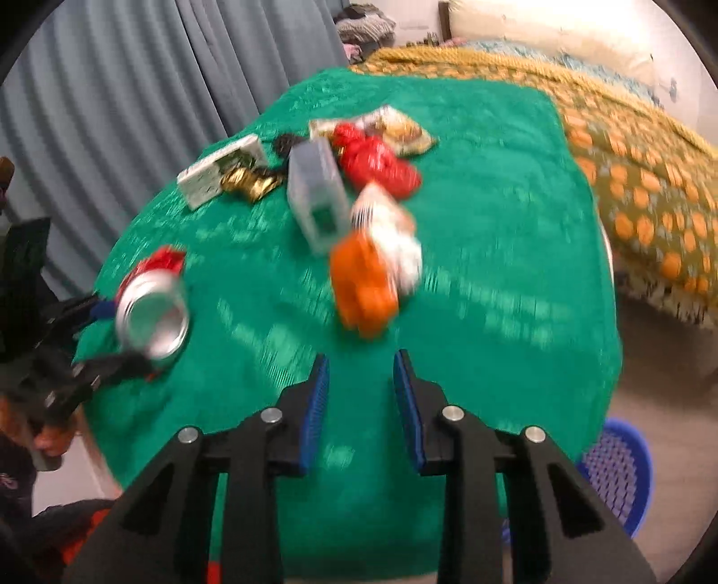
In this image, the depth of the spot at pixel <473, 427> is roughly 73 mm.
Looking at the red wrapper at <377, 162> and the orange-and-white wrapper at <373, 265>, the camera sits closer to the orange-and-white wrapper.
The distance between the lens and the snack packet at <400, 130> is 255 mm.
